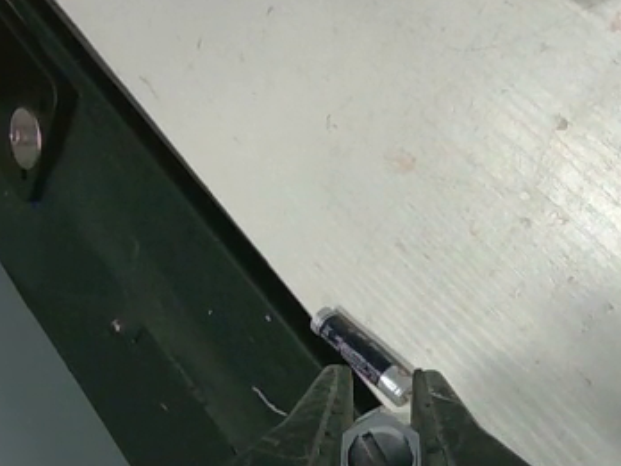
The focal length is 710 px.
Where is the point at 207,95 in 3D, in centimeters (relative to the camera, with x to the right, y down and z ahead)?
(-3.8, -5.1, 27.8)

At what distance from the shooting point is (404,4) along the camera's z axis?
0.693ft

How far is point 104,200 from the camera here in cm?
33.4

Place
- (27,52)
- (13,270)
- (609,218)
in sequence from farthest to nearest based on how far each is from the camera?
1. (13,270)
2. (27,52)
3. (609,218)

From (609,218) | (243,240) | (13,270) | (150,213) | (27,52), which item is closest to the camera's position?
(609,218)

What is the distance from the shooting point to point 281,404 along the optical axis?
0.859ft

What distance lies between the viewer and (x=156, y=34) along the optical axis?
29.8cm

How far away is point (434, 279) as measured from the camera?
0.210m

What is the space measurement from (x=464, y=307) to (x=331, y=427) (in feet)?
0.350

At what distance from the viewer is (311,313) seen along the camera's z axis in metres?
0.248

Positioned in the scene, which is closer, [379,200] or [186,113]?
[379,200]

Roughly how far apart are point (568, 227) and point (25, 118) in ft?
0.909

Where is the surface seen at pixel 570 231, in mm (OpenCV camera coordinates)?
(68, -1, 178)

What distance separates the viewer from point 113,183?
32.8 cm

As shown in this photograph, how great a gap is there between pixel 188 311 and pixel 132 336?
0.045 metres

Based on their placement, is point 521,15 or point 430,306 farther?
point 430,306

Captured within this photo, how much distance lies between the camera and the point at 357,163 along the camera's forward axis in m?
0.228

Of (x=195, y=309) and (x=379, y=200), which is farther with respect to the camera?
(x=195, y=309)

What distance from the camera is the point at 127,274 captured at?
325mm

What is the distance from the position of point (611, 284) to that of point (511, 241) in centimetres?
3.0

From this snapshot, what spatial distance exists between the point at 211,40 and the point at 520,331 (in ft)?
0.526

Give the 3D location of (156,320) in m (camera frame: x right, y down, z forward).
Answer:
(-0.066, 0.038, 0.312)

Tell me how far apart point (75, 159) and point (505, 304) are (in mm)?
232
